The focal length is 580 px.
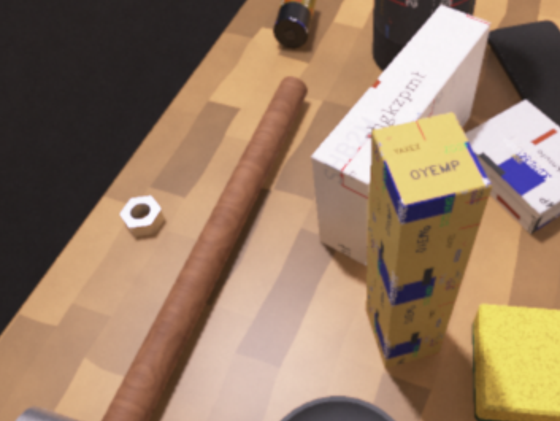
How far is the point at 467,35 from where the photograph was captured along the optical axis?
40.0 centimetres

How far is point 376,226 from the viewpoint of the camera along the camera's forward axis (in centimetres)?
28.4

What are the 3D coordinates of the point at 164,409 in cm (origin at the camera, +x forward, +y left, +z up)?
(37.3, 7.2, -12.5)

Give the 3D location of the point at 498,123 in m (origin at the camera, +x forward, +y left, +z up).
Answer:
(0.441, -0.173, 0.069)

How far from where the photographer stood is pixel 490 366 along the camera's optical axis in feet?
1.089

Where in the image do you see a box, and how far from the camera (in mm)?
[419, 232], 240 mm

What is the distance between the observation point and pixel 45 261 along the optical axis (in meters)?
0.940

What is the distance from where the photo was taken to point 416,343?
34.6 centimetres

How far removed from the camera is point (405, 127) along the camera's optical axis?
9.63 inches

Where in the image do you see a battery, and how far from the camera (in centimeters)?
(295,15), 53.6 centimeters

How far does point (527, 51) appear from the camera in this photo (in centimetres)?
51.3

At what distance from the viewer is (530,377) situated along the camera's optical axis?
0.325m
